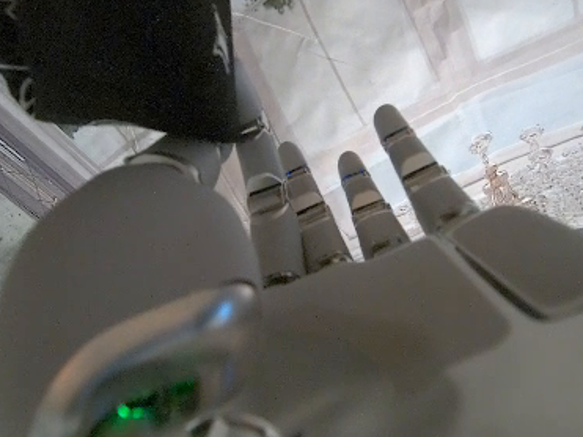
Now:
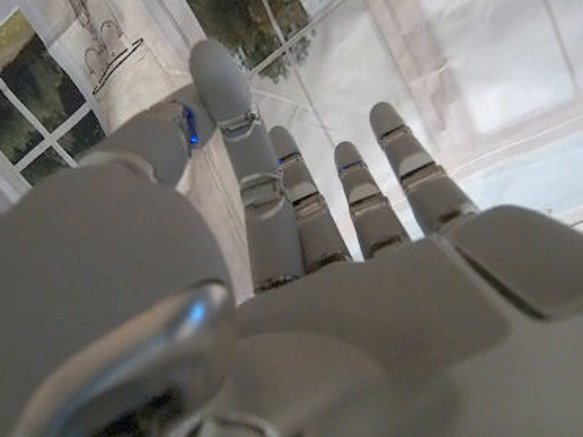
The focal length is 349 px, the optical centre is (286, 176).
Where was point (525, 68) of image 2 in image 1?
out of view
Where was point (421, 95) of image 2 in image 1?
[424, 24]
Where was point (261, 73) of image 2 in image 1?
[266, 3]
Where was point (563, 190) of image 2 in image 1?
[555, 111]
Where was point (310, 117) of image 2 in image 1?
[316, 49]
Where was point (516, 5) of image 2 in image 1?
out of view
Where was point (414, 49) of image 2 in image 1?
out of view
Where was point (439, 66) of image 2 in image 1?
out of view
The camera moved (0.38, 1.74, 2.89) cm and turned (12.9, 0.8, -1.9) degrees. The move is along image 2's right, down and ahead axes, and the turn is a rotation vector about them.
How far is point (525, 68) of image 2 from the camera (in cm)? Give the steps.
In image 1: out of view, so can't triangulate
Estimated depth ≈ 28.6 cm
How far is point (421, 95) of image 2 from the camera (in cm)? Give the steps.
In image 1: (424, 24)
Lens distortion: small, but non-square pixels can throw off triangulation
Estimated depth ≈ 30.6 cm
